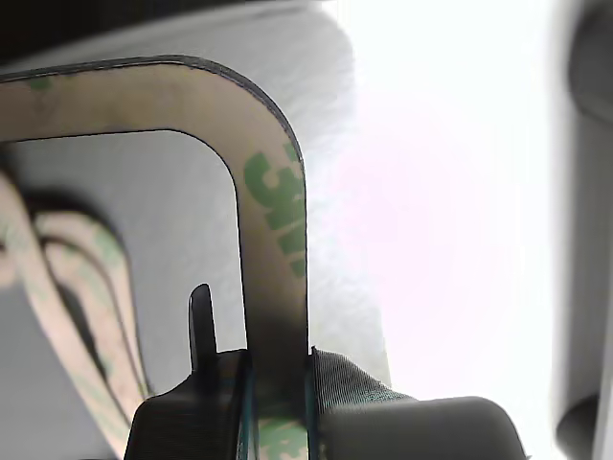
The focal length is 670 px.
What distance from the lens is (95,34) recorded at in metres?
0.197

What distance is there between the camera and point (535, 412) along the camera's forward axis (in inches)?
11.42

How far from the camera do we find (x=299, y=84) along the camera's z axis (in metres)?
0.215

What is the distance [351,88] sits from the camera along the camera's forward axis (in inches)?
8.57

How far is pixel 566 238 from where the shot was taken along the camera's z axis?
0.829 feet

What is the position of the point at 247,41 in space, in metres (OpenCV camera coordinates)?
(-0.023, -0.066, 0.206)

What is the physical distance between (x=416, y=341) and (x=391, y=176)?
0.071 metres

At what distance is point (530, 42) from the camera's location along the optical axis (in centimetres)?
21.7

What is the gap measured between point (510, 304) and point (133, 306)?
0.150 metres

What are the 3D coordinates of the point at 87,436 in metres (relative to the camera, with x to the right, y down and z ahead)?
(-0.099, 0.083, 0.258)

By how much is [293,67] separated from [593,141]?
121 mm

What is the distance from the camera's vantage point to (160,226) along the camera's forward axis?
23.0 centimetres

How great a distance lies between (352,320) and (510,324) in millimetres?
68

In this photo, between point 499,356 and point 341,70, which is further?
point 499,356

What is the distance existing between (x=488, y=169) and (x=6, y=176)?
0.581ft

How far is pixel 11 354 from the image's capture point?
0.790 ft

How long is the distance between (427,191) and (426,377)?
0.083 meters

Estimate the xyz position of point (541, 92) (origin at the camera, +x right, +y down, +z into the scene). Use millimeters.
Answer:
(83, -57, 226)

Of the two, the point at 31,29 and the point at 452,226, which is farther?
the point at 452,226

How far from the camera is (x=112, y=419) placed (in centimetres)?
25.2
